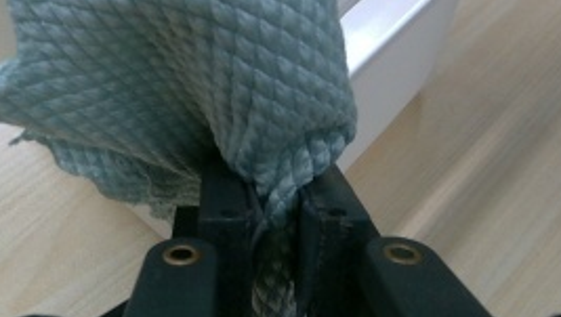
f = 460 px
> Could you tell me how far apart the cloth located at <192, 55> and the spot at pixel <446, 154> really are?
18 centimetres
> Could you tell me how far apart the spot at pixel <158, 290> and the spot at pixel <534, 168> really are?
21 centimetres
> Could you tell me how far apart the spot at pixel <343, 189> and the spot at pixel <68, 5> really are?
6 centimetres
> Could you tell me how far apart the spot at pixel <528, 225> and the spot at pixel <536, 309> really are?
4 centimetres
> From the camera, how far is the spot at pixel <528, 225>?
21 centimetres
